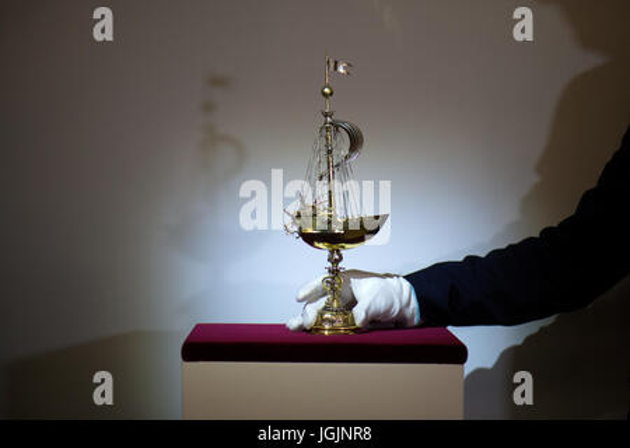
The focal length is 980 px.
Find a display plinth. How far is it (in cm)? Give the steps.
Location: (319, 374)
Endpoints: (182, 371), (462, 377)
Span in pixels = √((462 - 182)² + (377 - 371)²) = 280 px
Real span ≈ 38.8 cm
Distance from the camera = focal length × real span / span in pixels = 980 × 38.8 / 280 = 135.8 cm
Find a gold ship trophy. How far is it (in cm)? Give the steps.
Location: (333, 207)
Endpoints: (331, 59), (333, 333)
Span in pixels = √((333 - 331)² + (333 - 59)²) = 274 px
Real span ≈ 40.9 cm
Distance from the camera = focal length × real span / span in pixels = 980 × 40.9 / 274 = 146.3 cm
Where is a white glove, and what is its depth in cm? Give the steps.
Location: (364, 300)
Endpoints: (298, 301), (416, 300)
Span in pixels = √((416 - 298)² + (301 - 300)²) = 118 px
Real span ≈ 17.4 cm
Distance from the camera = focal length × real span / span in pixels = 980 × 17.4 / 118 = 144.5 cm
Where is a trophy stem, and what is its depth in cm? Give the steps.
Location: (333, 303)
Endpoints: (333, 249), (335, 333)
Span in pixels = √((335 - 333)² + (333 - 249)²) = 84 px
Real span ≈ 12.4 cm
Distance from the camera = focal length × real span / span in pixels = 980 × 12.4 / 84 = 144.7 cm
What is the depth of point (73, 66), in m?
1.77
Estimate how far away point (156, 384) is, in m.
1.81
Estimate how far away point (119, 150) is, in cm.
177.8
